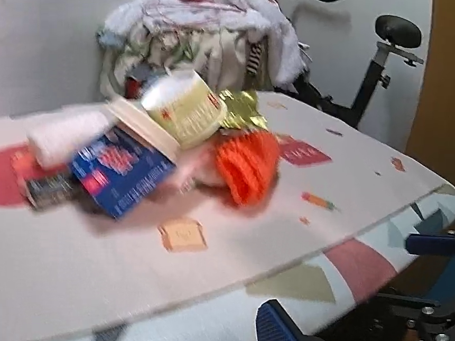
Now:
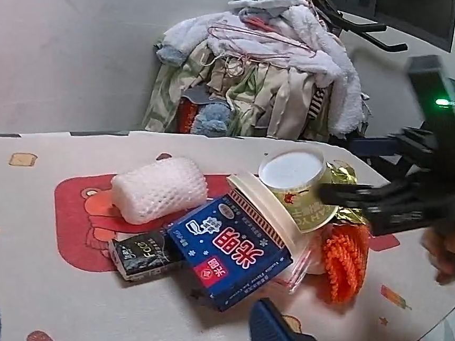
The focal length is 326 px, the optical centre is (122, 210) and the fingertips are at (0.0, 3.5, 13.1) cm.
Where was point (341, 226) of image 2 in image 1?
[232, 135]
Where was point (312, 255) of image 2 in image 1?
[207, 166]
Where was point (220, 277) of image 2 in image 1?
[104, 186]
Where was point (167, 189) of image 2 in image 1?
[73, 135]
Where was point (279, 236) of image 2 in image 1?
[154, 146]
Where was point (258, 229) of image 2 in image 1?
[138, 145]
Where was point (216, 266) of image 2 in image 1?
[100, 178]
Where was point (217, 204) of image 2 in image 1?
[106, 133]
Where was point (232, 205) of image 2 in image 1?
[118, 132]
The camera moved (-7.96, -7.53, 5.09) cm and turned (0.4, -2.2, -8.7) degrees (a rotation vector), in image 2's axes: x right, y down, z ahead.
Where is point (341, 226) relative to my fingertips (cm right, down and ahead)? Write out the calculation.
Match in image 1: (232, 135)
Lens distortion: too large to triangulate
Estimated depth ≈ 27.4 cm
Right of the camera ≈ 22.1 cm
Down from the camera ≈ 1.6 cm
From the fingertips = (right, down, depth) − fingertips = (22.1, 1.6, 27.4) − (0.0, 3.5, 13.1) = (22.1, -1.9, 14.3) cm
If I closed now, would that point be between the fingertips? no
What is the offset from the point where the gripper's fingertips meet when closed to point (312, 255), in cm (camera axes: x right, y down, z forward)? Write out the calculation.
Match in image 1: (207, 166)
Lens distortion: too large to triangulate
Estimated depth ≈ 27.9 cm
Right of the camera ≈ 18.7 cm
Down from the camera ≈ 4.5 cm
From the fingertips = (right, down, depth) − fingertips = (18.7, 4.5, 27.9) − (0.0, 3.5, 13.1) = (18.7, 1.0, 14.8) cm
If I closed now, would that point be between the fingertips? no
